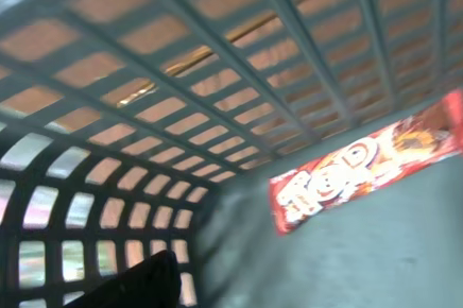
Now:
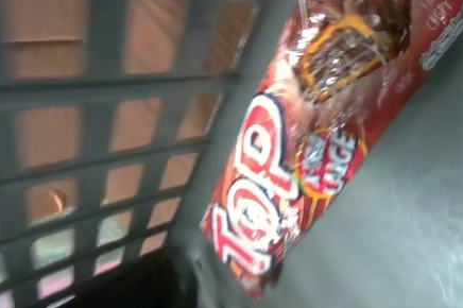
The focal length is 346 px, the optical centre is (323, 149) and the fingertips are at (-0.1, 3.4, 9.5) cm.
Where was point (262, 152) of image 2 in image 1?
[357, 158]
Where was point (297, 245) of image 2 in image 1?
[330, 211]
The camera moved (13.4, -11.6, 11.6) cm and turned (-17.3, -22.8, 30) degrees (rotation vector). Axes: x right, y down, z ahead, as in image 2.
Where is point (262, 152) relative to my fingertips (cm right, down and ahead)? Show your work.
In image 1: (357, 158)
Lens distortion: small
Without the rotation = (357, 158) rotated by (17.3, 22.8, -30) degrees = (479, -14)
Shift in x = 479 − 262 = 217 px
Pixels from centre = 479 − 323 = 156 px
Depth = (focal length × move right − pixels from centre × move ahead) / shift = (346 × 13.4 − 156 × 11.6) / 217 = (4636.4 − 1809.6) / 217 = 2826.8 / 217 = 13.0 cm
Right of the camera = (x − centre x) × depth / focal length = (262 − 323) × 13.0 / 346 = -2.3 cm
Down from the camera = (y − centre y) × depth / focal length = (152 − 149) × 13.0 / 346 = 0.1 cm
Offset = (right, down, depth) − fingertips = (-2.3, 0.1, 13.0) − (-0.1, 3.4, 9.5) = (-2.2, -3.3, 3.5) cm
Between the fingers? no
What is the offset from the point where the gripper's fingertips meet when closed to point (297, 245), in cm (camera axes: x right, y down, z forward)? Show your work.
In image 1: (330, 211)
Lens distortion: small
Without the rotation = (330, 211) rotated by (17.3, 22.8, -30) degrees = (476, 58)
Shift in y = 58 − 245 = -187 px
Pixels from centre = 58 − 149 = -91 px
Depth = (focal length × move down − pixels from centre × move ahead) / shift = (346 × (-11.6) − (-91) × 11.6) / (-187) = (-4013.6 − (-1055.6)) / (-187) = -2958 / (-187) = 15.8 cm
Right of the camera = (x − centre x) × depth / focal length = (297 − 323) × 15.8 / 346 = -1.2 cm
Down from the camera = (y − centre y) × depth / focal length = (245 − 149) × 15.8 / 346 = 4.4 cm
Offset = (right, down, depth) − fingertips = (-1.2, 4.4, 15.8) − (-0.1, 3.4, 9.5) = (-1.1, 1.0, 6.3) cm
Between the fingers? no
